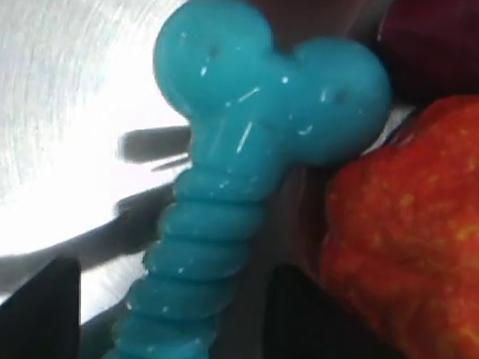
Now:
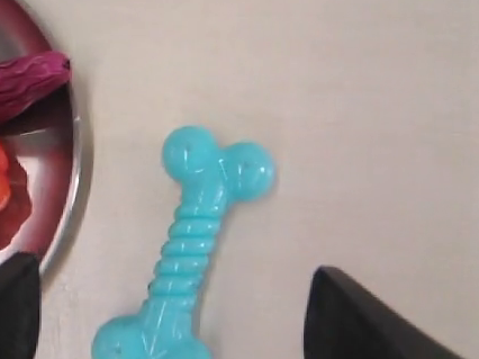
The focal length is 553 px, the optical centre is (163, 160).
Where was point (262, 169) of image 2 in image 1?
out of view
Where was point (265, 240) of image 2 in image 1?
out of view
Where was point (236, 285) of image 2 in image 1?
out of view
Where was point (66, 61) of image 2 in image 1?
out of view
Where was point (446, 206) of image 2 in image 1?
out of view
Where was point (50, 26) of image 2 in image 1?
out of view
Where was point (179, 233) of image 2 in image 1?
out of view
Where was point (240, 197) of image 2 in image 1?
out of view
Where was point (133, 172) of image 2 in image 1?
out of view
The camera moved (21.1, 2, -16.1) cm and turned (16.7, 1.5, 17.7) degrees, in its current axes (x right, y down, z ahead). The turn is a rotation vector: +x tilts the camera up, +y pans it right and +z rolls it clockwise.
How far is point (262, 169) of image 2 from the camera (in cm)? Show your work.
Same point in image 1: out of view, so can't triangulate
Estimated depth ≈ 27.7 cm
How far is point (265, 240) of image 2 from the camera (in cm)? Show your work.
Same point in image 1: out of view, so can't triangulate
Estimated depth ≈ 29.0 cm
